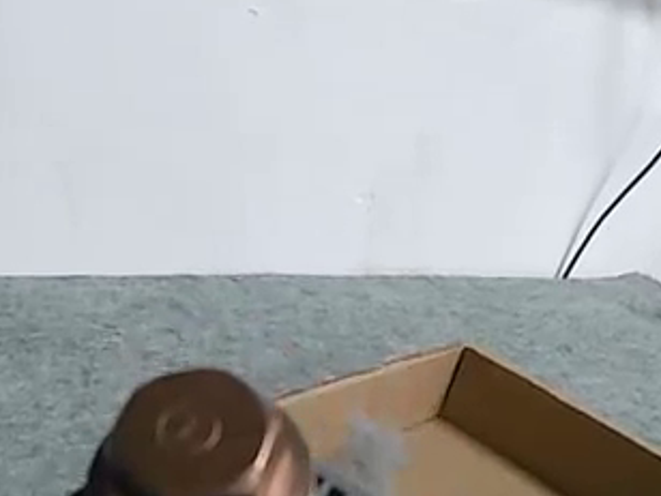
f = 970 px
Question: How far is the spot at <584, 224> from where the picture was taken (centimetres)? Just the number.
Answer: 80.6

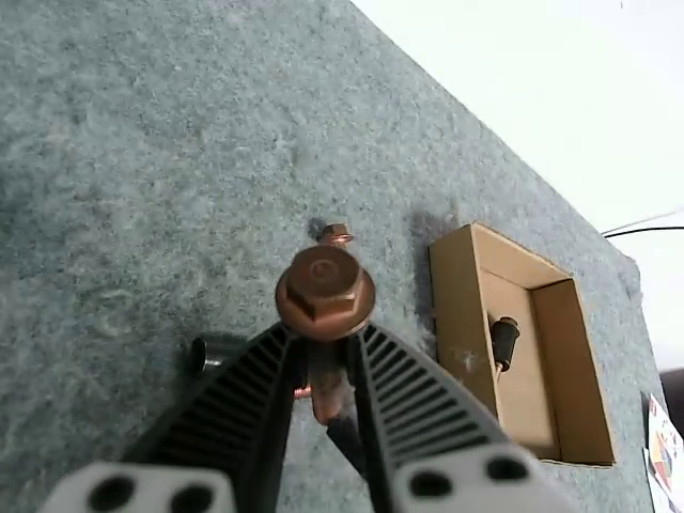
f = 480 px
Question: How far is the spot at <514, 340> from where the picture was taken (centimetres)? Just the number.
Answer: 36.2

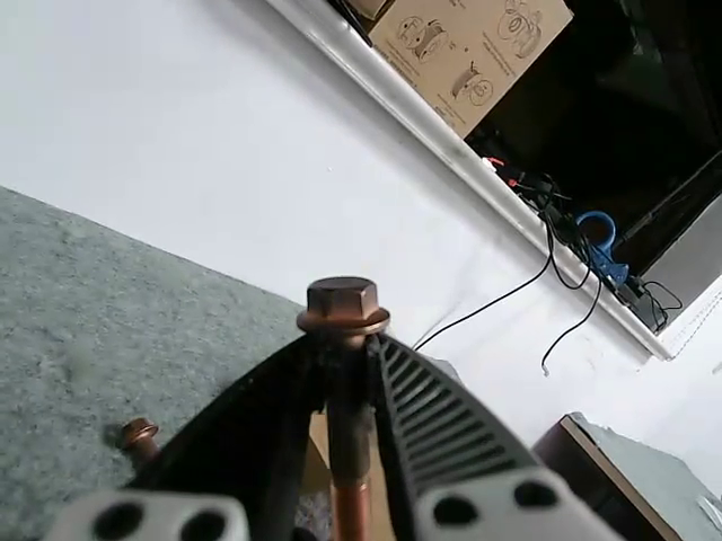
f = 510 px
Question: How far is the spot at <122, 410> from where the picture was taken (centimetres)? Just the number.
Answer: 28.9

